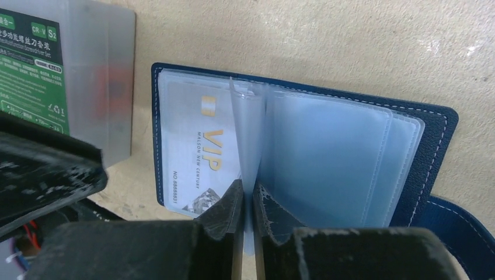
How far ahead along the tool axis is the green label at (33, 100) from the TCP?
4.2 centimetres

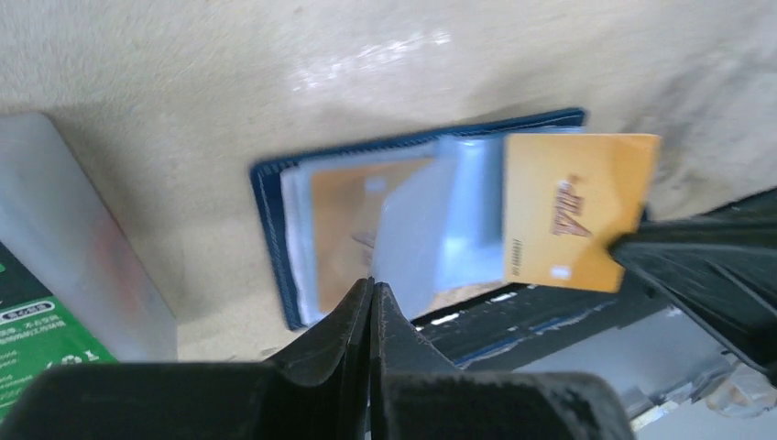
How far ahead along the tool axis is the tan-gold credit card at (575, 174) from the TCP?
4.2 centimetres

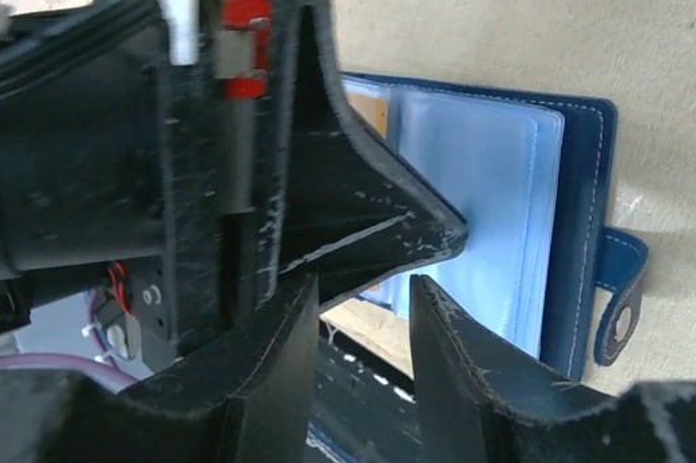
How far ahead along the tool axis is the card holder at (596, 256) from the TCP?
3.1 centimetres

